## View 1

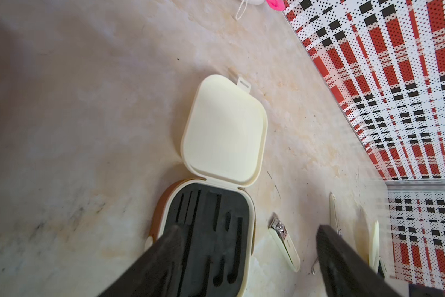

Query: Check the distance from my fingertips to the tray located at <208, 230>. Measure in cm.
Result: 10.1 cm
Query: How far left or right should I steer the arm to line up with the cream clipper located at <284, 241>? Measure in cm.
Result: 5.1 cm right
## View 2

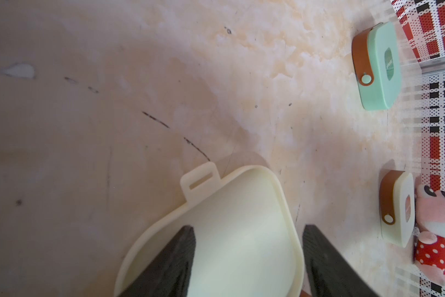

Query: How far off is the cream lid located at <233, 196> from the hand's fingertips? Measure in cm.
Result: 2.9 cm
